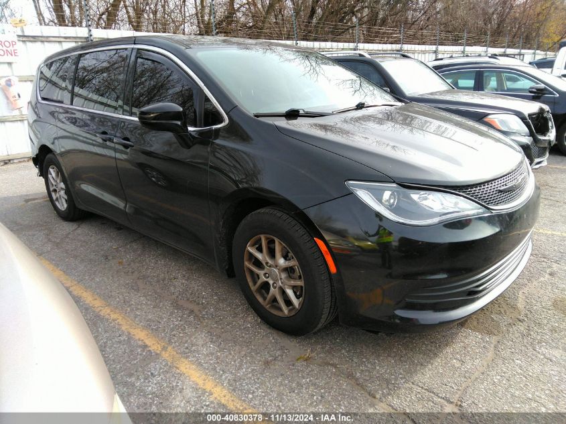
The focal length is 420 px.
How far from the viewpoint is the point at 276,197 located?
230cm

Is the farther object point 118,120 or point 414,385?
point 118,120

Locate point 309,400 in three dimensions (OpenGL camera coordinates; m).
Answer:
(0.13, -0.93, -2.08)

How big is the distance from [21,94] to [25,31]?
1.13 m

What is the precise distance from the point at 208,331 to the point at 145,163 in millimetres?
1301

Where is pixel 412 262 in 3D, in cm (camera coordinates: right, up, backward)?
(61, -24, -200)

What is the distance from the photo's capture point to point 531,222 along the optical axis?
2512 mm

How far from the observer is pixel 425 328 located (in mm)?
2094

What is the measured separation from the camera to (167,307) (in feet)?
9.67

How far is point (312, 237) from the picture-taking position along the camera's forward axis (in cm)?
222

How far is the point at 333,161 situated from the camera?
7.20ft

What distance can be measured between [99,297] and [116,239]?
1124mm

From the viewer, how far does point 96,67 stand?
3727 mm

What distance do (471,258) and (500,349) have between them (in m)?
0.72

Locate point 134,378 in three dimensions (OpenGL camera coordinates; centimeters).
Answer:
(-80, -89, -228)

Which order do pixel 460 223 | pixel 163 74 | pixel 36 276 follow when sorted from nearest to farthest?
1. pixel 36 276
2. pixel 460 223
3. pixel 163 74

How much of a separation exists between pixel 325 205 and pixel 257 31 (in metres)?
12.3

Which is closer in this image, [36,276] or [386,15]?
[36,276]

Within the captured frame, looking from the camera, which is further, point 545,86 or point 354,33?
point 354,33

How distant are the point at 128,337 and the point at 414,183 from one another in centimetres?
193

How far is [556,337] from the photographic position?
249cm

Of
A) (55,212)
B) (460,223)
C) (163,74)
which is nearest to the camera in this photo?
(460,223)

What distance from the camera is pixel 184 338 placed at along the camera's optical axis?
2596mm
